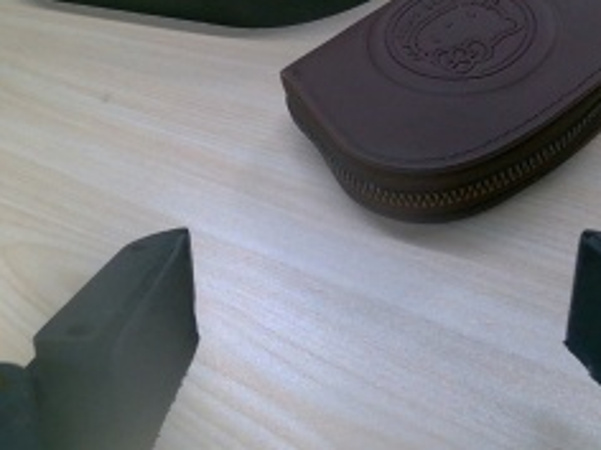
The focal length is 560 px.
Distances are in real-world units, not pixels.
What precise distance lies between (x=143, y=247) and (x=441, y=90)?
0.108 m

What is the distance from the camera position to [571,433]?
0.128 meters

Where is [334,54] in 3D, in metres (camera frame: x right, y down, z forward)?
(0.012, -0.058, 0.189)

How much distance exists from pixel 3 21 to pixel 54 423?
1.095 feet

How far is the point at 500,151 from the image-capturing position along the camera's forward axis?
0.485 feet

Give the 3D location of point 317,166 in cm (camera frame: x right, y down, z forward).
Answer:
(0.6, -2.1, 19.9)

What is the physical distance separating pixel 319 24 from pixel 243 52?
0.036m

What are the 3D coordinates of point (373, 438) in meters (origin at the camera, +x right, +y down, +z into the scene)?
(0.019, 0.055, 0.141)

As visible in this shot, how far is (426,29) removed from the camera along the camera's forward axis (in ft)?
0.600

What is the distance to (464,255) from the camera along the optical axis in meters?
0.162

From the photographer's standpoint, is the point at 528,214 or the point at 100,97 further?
the point at 100,97

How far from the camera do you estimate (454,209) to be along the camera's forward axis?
162 mm

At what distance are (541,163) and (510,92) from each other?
2.3 cm

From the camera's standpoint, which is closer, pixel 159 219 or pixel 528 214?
pixel 528 214

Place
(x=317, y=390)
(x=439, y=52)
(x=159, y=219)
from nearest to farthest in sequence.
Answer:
(x=317, y=390), (x=439, y=52), (x=159, y=219)

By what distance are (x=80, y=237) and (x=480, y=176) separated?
0.148 metres

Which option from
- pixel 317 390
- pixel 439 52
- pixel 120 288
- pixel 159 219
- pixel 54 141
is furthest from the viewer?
pixel 54 141

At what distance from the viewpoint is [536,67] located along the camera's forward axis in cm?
16.0

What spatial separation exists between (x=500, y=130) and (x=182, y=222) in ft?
0.373

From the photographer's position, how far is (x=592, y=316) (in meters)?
0.089

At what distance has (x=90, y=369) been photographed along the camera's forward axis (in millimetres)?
68

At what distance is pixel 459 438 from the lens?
135mm

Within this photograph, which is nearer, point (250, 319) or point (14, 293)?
point (250, 319)
